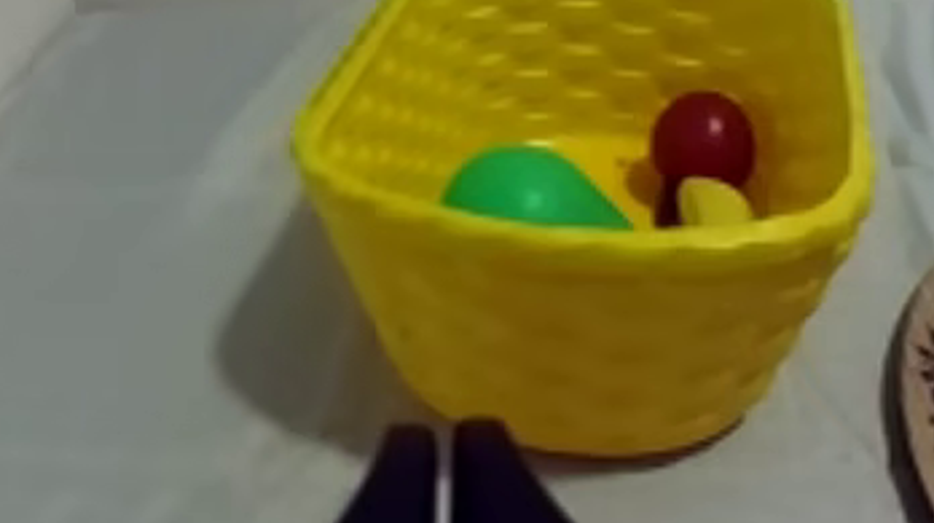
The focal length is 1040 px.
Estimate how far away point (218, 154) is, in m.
0.549
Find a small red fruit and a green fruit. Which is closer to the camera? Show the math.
Small red fruit: at (701, 135), depth ≈ 44.8 cm
Green fruit: at (530, 191), depth ≈ 37.7 cm
Comparison: 37.7 < 44.8
Closer to the camera: green fruit
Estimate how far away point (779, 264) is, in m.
0.293
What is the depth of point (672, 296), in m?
0.297
